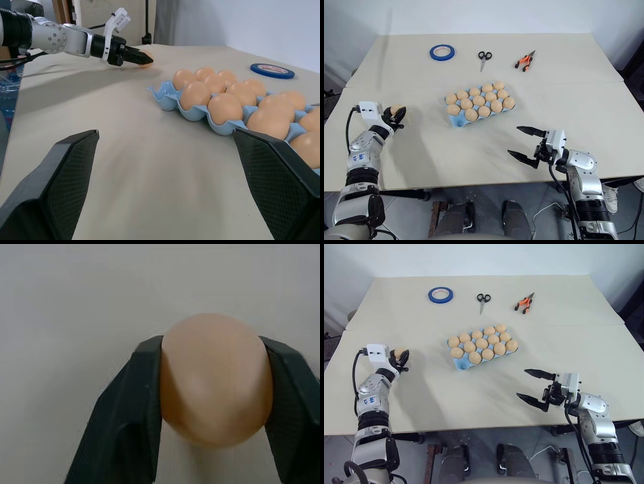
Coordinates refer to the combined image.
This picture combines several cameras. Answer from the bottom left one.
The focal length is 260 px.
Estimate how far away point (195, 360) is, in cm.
7.5
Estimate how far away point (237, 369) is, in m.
0.073
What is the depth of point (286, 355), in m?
0.075
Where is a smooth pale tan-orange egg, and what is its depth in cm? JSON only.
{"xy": [216, 376], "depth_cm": 7.2}
